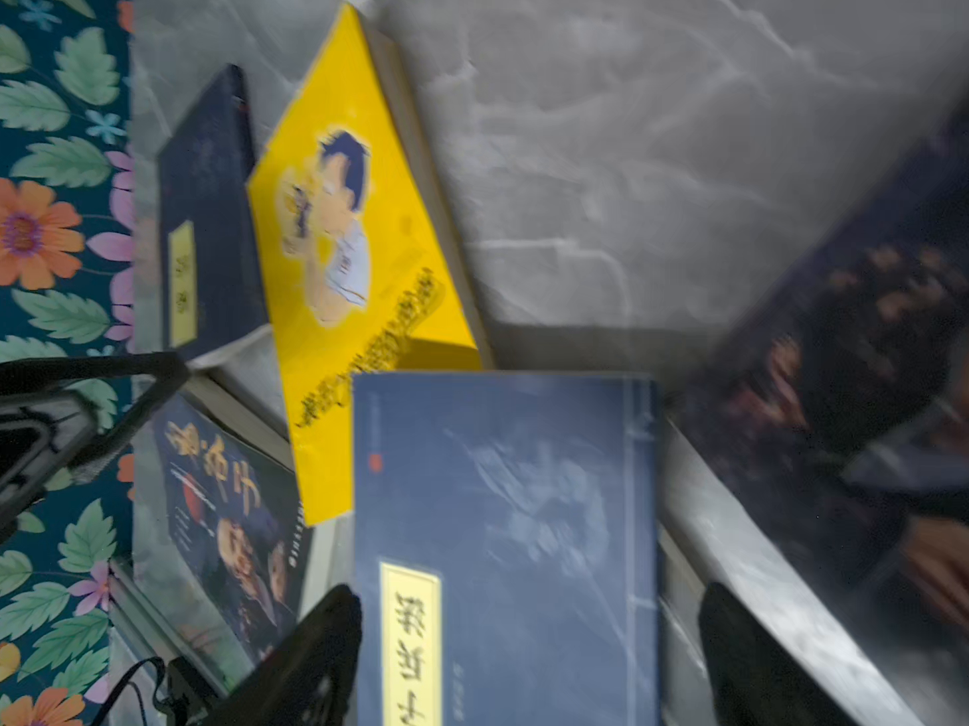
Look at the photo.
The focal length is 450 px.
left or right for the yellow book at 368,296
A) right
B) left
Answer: B) left
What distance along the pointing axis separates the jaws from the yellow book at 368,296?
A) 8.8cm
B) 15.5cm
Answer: B) 15.5cm
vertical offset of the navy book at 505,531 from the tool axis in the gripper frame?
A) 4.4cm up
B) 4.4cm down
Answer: B) 4.4cm down
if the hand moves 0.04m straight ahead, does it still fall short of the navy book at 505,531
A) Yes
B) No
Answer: A) Yes
